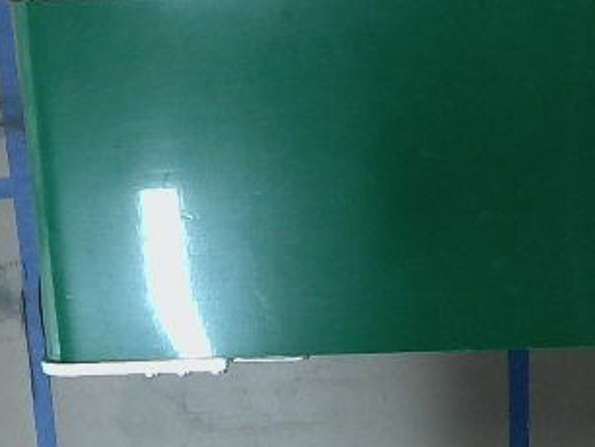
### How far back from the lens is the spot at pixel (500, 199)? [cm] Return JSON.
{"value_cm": 36.8}

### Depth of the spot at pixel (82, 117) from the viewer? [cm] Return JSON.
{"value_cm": 37.4}

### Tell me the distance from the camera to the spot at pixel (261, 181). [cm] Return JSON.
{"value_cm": 37.4}

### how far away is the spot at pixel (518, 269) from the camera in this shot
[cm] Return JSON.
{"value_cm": 37.0}

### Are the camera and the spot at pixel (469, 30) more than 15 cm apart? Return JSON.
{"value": true}

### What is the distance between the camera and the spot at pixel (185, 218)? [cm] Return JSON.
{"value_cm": 37.7}

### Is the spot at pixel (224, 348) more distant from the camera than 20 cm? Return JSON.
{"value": true}

